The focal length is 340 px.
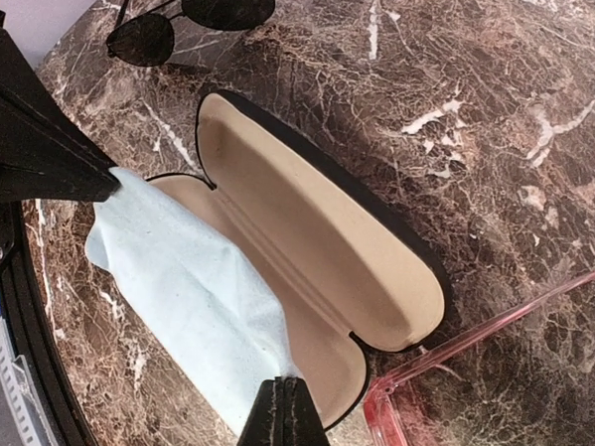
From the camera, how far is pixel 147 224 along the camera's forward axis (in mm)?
119

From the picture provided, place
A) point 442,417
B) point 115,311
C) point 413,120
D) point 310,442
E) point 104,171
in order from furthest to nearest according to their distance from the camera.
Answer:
point 115,311, point 413,120, point 442,417, point 104,171, point 310,442

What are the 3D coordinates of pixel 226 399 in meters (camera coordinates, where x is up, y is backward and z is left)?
(-0.062, -0.107, 0.024)

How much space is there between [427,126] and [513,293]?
0.098 meters

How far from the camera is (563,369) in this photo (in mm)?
125

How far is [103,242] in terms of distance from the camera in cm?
12.9

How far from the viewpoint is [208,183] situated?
19.6 centimetres

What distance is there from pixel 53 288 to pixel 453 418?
0.301 m

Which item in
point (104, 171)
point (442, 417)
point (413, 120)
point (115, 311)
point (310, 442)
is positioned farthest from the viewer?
point (115, 311)

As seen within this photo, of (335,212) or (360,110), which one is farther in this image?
(360,110)

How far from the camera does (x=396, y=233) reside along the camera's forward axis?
116 millimetres

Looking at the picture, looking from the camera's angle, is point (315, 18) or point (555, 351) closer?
point (555, 351)

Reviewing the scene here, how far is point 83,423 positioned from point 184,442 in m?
0.101

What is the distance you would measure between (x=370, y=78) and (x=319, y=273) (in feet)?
0.388

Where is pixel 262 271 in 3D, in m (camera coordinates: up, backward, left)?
(-0.025, -0.175, 0.018)

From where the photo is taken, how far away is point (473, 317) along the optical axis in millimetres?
146

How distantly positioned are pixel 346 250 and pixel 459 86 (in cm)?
12.1

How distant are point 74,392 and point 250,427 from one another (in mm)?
233

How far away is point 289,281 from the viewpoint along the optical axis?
170mm

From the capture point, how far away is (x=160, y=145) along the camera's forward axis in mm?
225

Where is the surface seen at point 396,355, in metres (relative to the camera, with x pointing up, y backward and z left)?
(-0.064, -0.153, -0.049)

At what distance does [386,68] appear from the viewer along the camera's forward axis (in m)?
0.187

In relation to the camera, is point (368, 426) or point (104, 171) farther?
point (368, 426)
